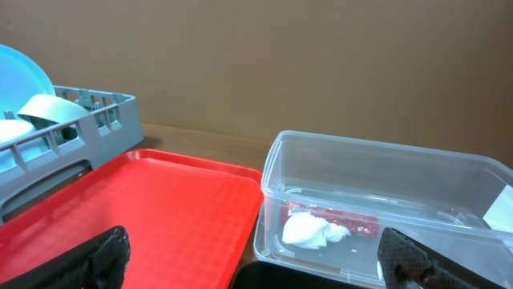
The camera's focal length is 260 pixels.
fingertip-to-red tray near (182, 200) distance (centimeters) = 34
